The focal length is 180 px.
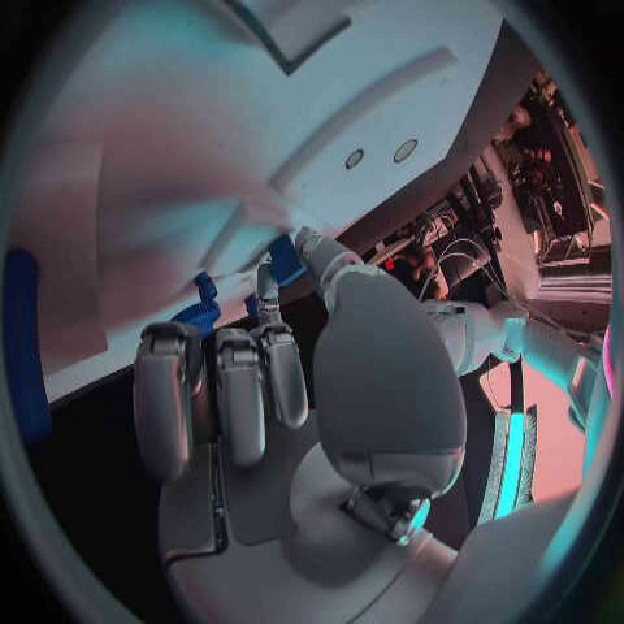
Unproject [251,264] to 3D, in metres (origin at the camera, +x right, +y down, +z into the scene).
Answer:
(-0.047, -0.032, 0.141)

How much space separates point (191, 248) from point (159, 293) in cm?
4.1

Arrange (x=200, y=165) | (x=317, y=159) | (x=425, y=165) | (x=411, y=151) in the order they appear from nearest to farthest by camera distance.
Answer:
(x=200, y=165), (x=317, y=159), (x=411, y=151), (x=425, y=165)

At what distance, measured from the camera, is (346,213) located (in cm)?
16.1

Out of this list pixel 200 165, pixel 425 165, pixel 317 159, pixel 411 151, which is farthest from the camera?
pixel 425 165

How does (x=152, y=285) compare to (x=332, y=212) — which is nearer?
(x=152, y=285)

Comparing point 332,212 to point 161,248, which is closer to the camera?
point 161,248

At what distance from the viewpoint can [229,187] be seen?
0.068m

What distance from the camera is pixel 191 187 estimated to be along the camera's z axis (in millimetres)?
55

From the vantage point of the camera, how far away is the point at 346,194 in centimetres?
12.3

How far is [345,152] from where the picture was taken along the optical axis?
7.8 centimetres

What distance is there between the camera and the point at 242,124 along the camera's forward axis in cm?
4.5

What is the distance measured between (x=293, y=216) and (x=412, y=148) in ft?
0.340

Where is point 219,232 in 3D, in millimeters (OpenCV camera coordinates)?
(-51, -36, 89)

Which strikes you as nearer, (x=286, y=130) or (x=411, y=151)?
(x=286, y=130)

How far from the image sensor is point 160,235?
6.1 centimetres

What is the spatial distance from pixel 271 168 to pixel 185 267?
2.82 inches

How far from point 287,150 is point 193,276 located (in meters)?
0.092

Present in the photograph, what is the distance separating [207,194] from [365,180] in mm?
110

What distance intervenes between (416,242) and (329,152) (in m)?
1.461

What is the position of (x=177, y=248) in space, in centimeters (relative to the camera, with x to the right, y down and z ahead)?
(-7.0, -2.7, 7.6)

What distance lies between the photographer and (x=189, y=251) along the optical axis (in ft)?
0.279

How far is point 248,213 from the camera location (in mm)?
87
